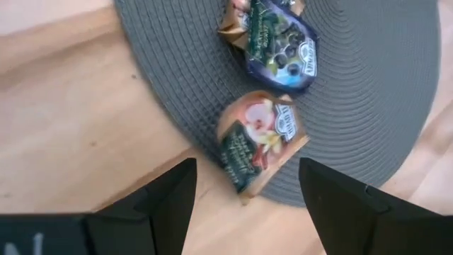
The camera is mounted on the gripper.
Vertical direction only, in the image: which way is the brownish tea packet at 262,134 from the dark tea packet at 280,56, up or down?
Down
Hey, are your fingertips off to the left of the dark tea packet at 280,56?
Yep
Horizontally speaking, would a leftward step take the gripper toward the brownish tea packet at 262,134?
Nope
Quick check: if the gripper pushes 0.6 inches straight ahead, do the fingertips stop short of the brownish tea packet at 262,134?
Yep
